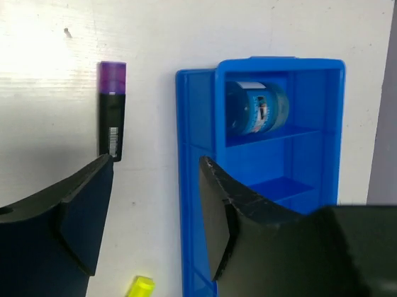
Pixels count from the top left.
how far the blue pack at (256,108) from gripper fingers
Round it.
About 19 centimeters from the blue pack at (256,108).

